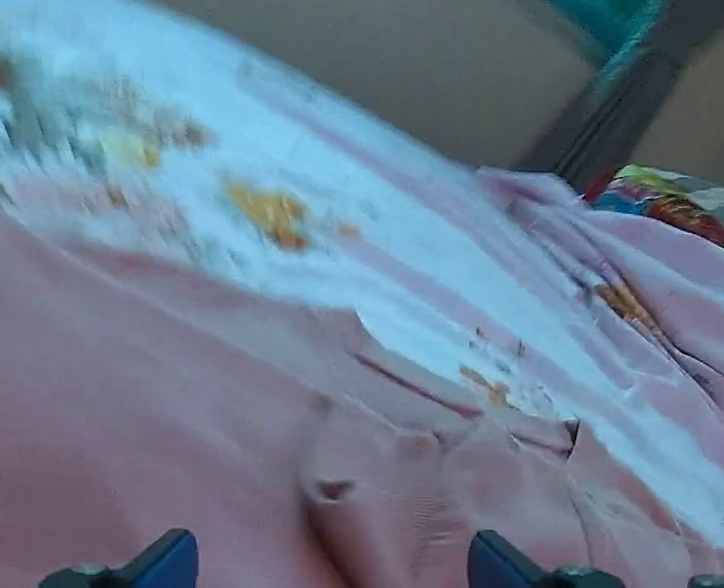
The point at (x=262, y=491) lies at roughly 19.9 cm from the camera.
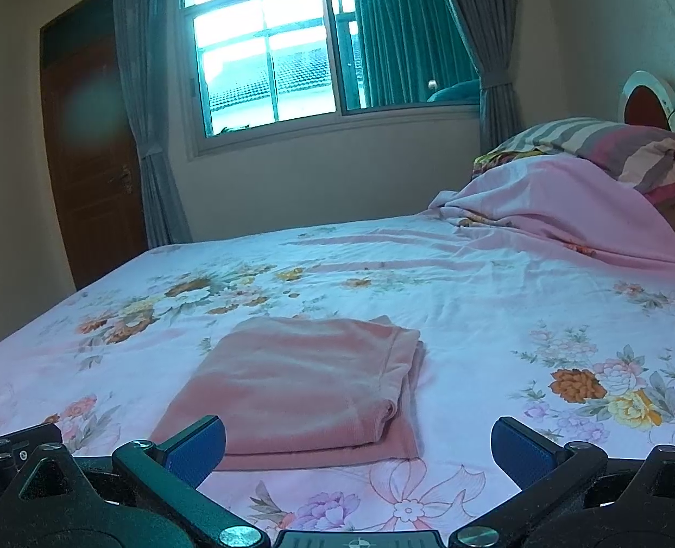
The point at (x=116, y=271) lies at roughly 123.4 cm from the camera.
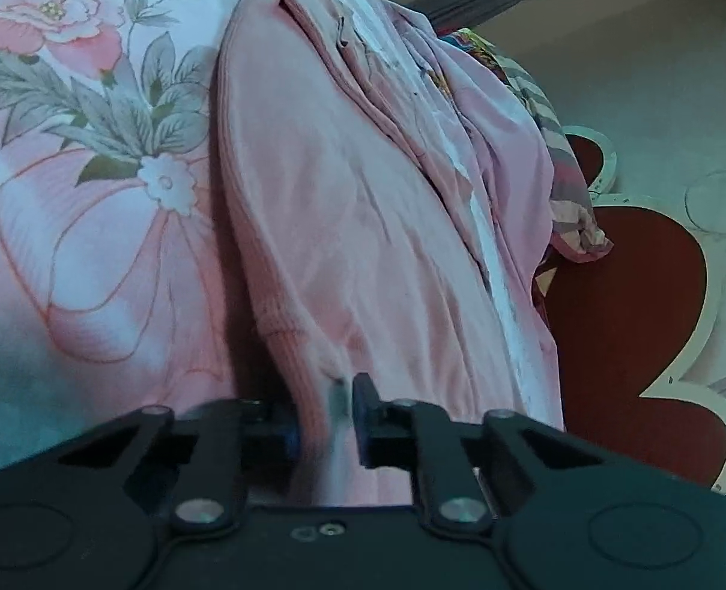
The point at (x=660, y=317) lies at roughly 102.4 cm from the camera.
